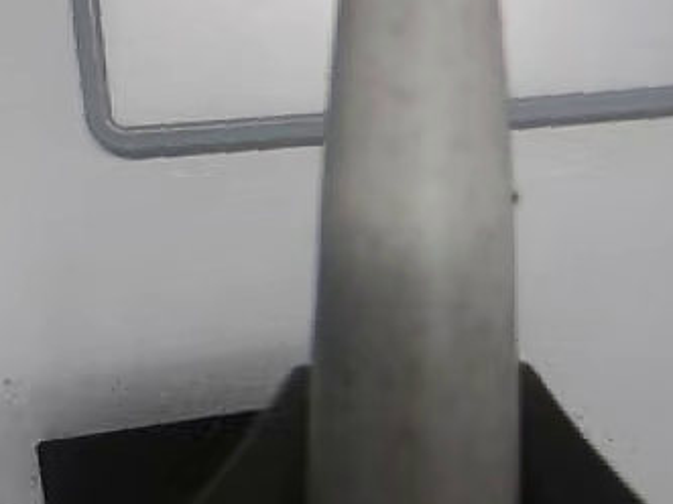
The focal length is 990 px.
Prompt: Tell me how far into the scene point (568, 183) sits, measured from the camera.
Response: Maybe 326 mm.

Prompt: depth of point (320, 74)
Response: Its depth is about 314 mm.

Prompt: depth of point (212, 411)
Response: Depth: 327 mm.

Prompt: What's the depth of point (25, 405) in this frame?
Response: 324 mm from the camera.

Prompt: In this picture, how far from the camera is point (137, 376)?
Response: Approximately 325 mm.

